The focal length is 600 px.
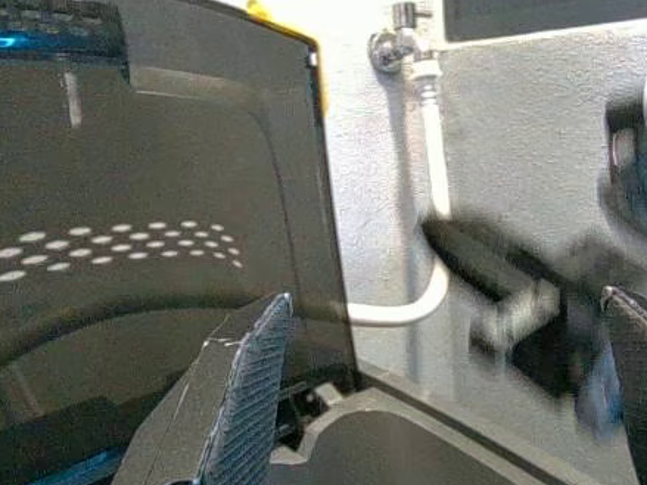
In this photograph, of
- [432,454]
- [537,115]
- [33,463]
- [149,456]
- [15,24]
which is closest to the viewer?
[149,456]

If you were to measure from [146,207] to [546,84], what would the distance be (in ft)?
1.578

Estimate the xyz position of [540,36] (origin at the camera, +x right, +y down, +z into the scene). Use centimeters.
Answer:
(23.8, -22.8, 63.6)

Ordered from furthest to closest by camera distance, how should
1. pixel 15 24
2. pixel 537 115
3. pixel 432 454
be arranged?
pixel 537 115 > pixel 432 454 > pixel 15 24

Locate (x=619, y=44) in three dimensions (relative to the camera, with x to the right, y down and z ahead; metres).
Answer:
(0.298, -0.199, 0.574)

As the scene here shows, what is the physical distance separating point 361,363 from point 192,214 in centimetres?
18.4

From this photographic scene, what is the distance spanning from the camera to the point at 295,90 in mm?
399

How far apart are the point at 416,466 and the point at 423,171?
416 mm

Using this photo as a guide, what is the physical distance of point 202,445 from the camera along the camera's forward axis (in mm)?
73

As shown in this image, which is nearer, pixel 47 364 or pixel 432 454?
pixel 47 364

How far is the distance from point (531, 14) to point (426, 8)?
129 millimetres

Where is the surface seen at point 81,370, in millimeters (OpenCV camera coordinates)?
(-134, 71, 342)

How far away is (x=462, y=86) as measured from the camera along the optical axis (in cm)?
71.8

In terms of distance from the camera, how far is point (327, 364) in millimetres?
439

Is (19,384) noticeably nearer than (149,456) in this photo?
No

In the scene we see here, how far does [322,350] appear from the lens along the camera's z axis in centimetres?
43.5

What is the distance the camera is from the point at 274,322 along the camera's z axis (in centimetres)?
10.3

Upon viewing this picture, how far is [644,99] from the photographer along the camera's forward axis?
16.7 cm

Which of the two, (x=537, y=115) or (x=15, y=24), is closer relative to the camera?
(x=15, y=24)

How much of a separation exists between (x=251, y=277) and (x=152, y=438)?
32.2 cm

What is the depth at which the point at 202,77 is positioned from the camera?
0.355m

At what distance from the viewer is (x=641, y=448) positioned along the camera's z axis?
0.300 ft

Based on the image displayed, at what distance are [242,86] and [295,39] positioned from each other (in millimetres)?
54
